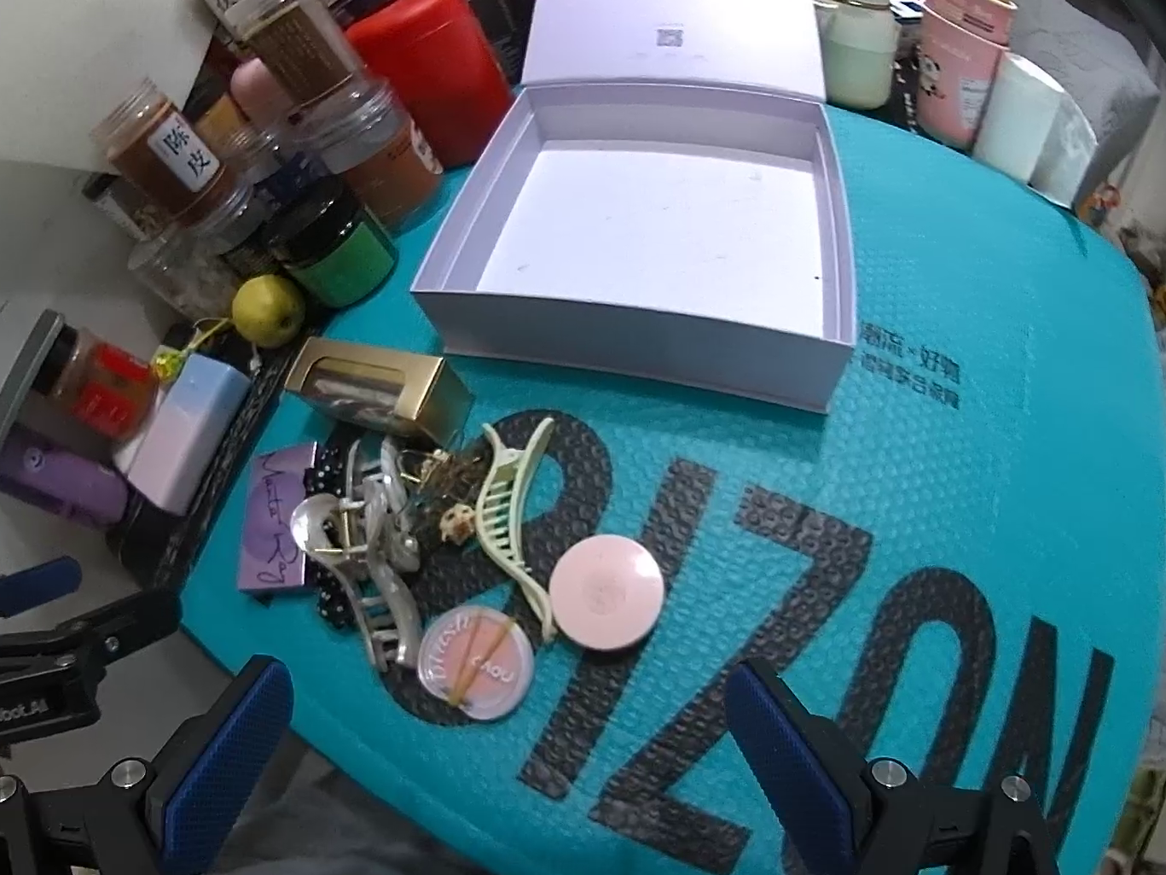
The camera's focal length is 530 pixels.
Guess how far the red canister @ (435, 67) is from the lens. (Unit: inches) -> That's 11.2 in.
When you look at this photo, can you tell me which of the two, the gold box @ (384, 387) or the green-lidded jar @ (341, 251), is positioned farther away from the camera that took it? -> Farther: the green-lidded jar
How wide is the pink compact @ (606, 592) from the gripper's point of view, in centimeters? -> Somewhere near 5.0 cm.
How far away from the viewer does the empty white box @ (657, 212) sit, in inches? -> 11.8 in.
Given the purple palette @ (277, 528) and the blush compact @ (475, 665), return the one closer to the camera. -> The blush compact is in front.
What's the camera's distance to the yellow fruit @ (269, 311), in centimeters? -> Estimated at 33.1 cm.
